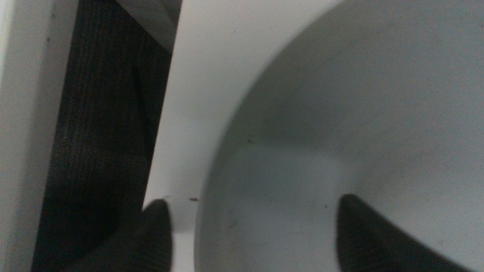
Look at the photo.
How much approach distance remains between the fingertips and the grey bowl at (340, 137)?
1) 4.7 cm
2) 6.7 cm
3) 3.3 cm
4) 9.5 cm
3
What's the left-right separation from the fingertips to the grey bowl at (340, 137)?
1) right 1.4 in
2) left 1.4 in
1
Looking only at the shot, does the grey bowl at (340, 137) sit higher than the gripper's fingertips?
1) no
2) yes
2
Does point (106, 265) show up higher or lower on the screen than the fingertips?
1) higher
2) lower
2
